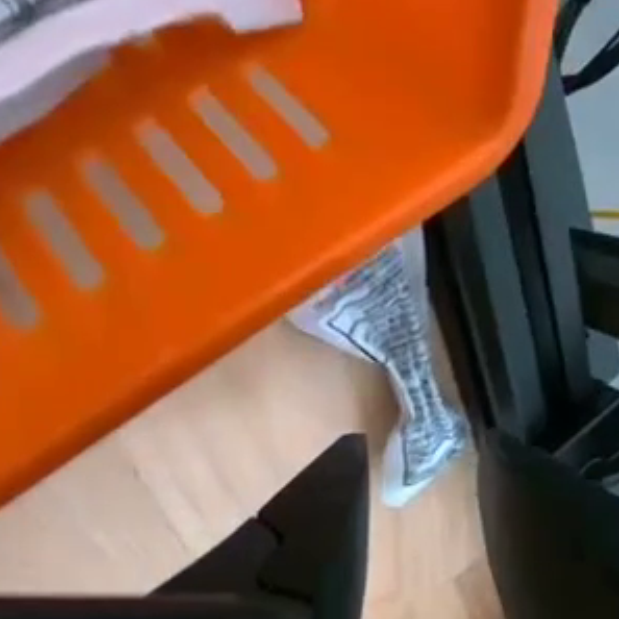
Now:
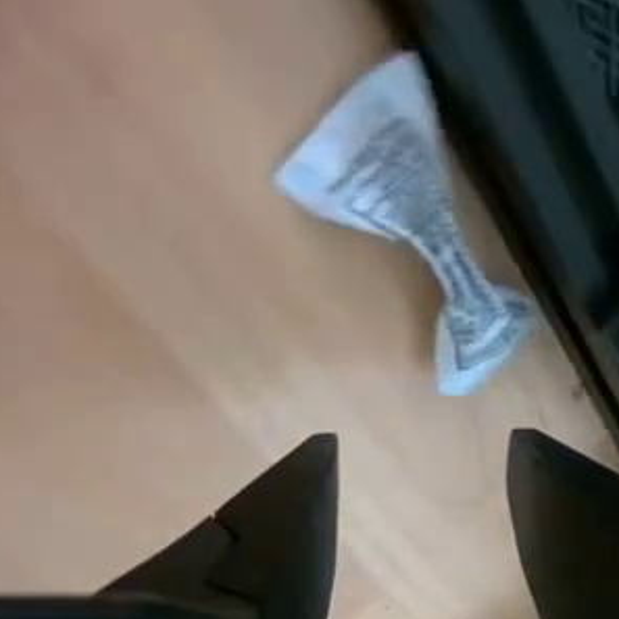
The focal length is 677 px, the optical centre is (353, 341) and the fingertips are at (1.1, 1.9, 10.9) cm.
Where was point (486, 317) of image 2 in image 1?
[437, 440]
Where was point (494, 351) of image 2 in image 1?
[436, 470]
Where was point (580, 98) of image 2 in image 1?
[551, 245]
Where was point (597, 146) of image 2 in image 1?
[555, 292]
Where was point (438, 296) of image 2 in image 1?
[394, 419]
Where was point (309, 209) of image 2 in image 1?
[297, 323]
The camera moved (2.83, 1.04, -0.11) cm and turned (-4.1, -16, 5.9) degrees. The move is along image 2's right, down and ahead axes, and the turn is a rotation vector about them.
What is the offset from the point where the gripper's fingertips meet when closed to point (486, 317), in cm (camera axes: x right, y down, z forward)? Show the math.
Match in image 1: (437, 440)
Lens distortion: small
With the camera's turn undone = (437, 440) rotated by (4.1, 16, -5.9) degrees = (648, 377)
Shift in x = 648 - 486 = 162 px
Pixels from centre = 648 - 353 = 295 px
Depth = (focal length * move right - pixels from centre * move ahead) / shift = (677 * 2.83 - 295 * (-0.11)) / 162 = (1915.91 - (-32.45)) / 162 = 1948.36 / 162 = 12.0 cm
Right of the camera = (x - centre x) * depth / focal length = (486 - 353) * 12.0 / 677 = 2.4 cm
Down from the camera = (y - centre y) * depth / focal length = (317 - 341) * 12.0 / 677 = -0.4 cm
From the fingertips = (right, down, depth) - fingertips = (2.4, -0.4, 12.0) - (1.1, 1.9, 10.9) = (1.3, -2.3, 1.1) cm
Between the fingers? no
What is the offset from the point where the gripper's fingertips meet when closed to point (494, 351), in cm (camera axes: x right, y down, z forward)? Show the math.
Match in image 1: (436, 470)
Lens distortion: small
With the camera's turn undone = (436, 470) rotated by (4.1, 16, -5.9) degrees = (650, 408)
Shift in x = 650 - 494 = 156 px
Pixels from centre = 650 - 353 = 297 px
Depth = (focal length * move right - pixels from centre * move ahead) / shift = (677 * 2.83 - 297 * (-0.11)) / 156 = (1915.91 - (-32.67)) / 156 = 1948.58 / 156 = 12.5 cm
Right of the camera = (x - centre x) * depth / focal length = (494 - 353) * 12.5 / 677 = 2.6 cm
Down from the camera = (y - centre y) * depth / focal length = (351 - 341) * 12.5 / 677 = 0.2 cm
From the fingertips = (right, down, depth) - fingertips = (2.6, 0.2, 12.5) - (1.1, 1.9, 10.9) = (1.5, -1.7, 1.6) cm
Between the fingers? no
